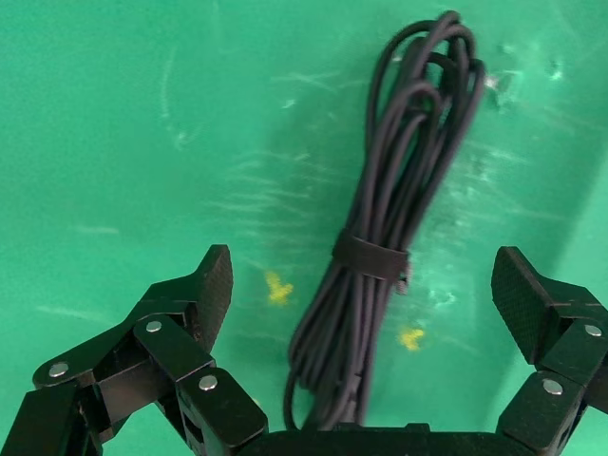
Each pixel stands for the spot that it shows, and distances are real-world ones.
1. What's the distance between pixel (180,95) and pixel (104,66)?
3.4 cm
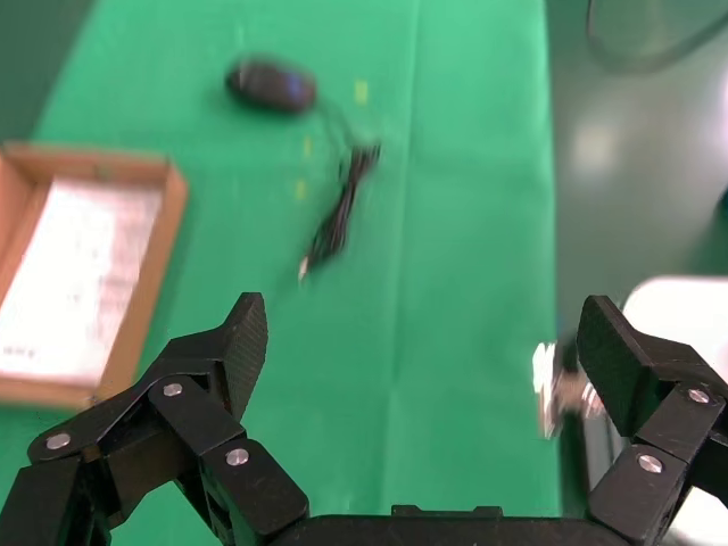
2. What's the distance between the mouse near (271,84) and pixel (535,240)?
32.6 cm
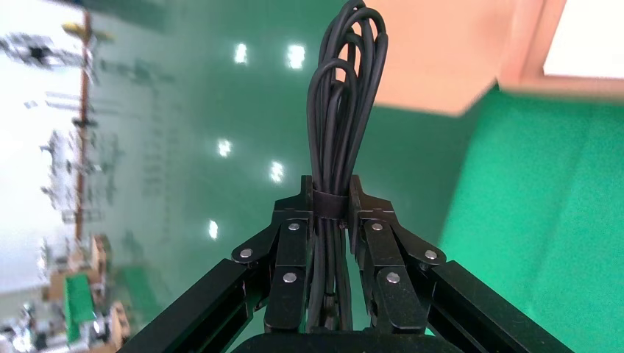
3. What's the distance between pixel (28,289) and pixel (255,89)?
412.0 cm
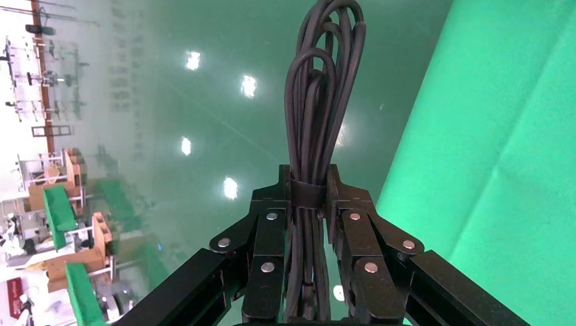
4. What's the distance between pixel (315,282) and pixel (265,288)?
7.2 cm
